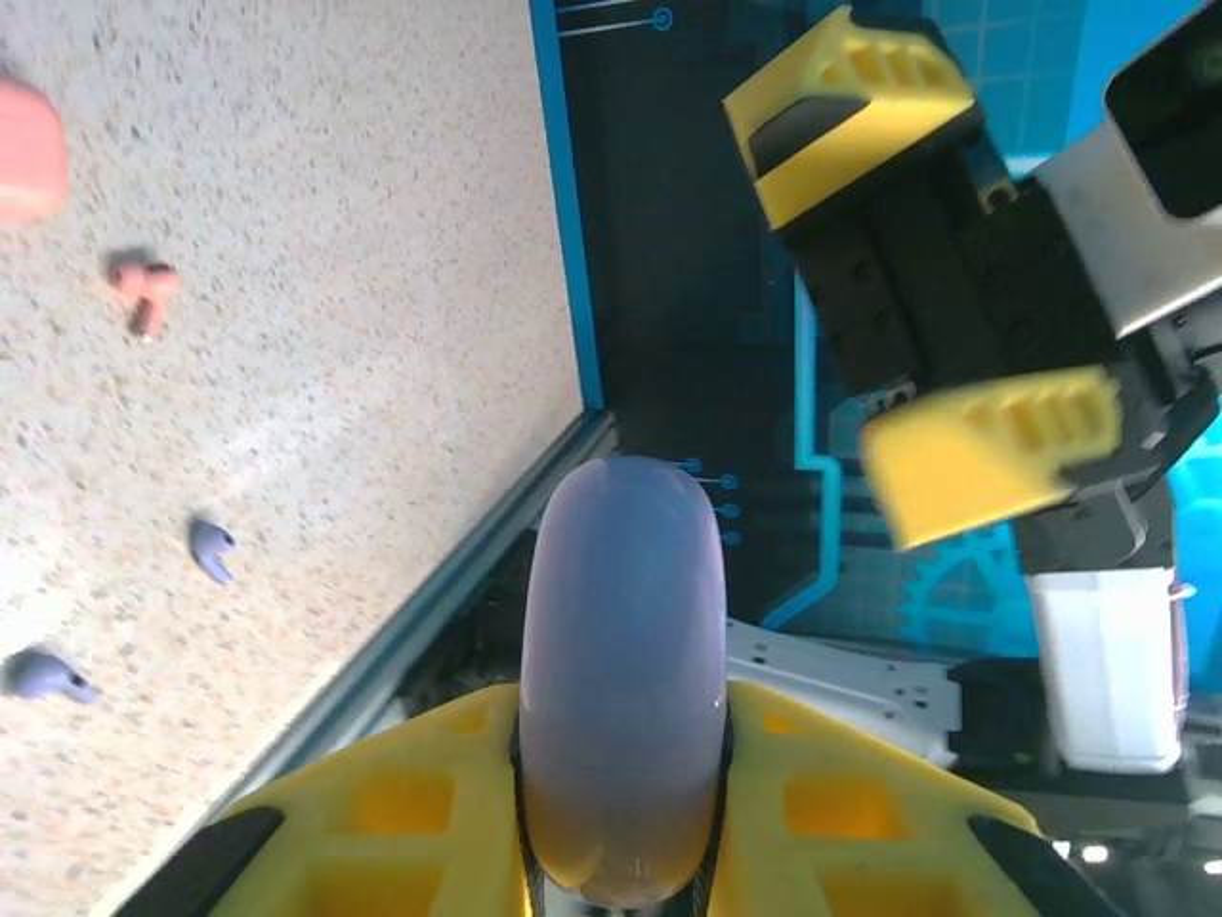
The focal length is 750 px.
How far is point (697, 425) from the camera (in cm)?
78.7
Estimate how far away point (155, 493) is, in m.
0.313
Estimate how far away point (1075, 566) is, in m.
0.301
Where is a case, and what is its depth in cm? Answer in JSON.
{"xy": [625, 650], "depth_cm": 6.6}
